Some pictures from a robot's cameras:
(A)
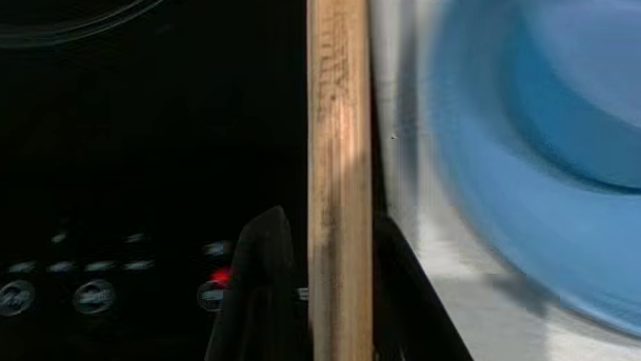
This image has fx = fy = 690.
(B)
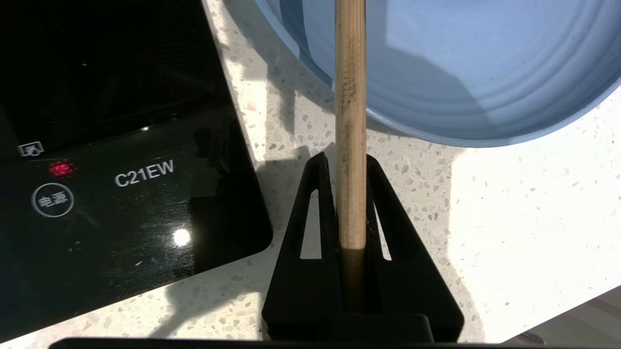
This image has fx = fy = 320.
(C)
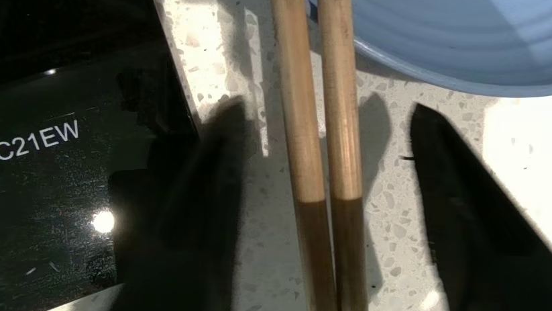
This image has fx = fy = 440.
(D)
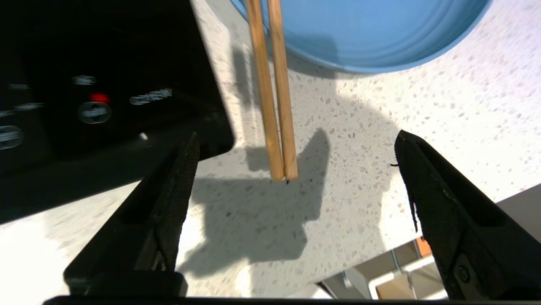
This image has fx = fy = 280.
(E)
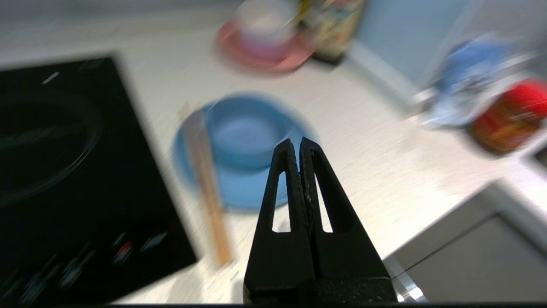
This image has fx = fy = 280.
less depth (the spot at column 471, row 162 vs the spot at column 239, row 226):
the spot at column 239, row 226
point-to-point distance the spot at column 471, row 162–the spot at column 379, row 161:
160 mm
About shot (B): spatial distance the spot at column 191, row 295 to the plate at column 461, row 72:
152 mm
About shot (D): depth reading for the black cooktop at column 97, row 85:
155 mm
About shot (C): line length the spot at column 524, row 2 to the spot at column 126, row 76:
119 mm
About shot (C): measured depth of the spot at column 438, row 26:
124 mm
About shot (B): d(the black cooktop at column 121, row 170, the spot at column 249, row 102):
55 mm
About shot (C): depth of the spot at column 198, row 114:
127 mm
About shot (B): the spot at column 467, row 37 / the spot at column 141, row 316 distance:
184 mm
